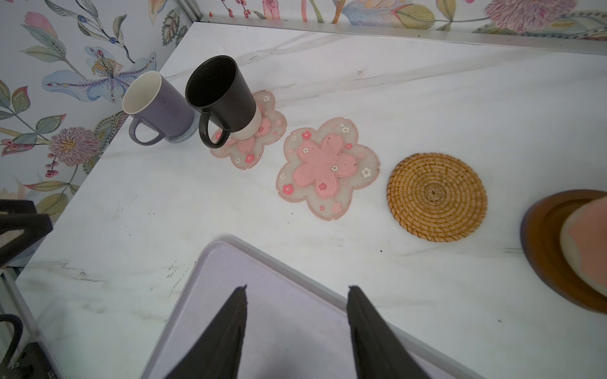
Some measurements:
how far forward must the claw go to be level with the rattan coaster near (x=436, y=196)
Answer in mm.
164 mm
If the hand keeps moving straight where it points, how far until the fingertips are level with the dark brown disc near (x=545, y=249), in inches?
3.9 in
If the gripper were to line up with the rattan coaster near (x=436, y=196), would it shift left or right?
Right
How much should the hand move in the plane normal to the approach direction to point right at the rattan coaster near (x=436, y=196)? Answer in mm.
Right 171 mm; down 44 mm
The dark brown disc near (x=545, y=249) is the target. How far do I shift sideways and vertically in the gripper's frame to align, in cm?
Right 24.6 cm; down 6.3 cm
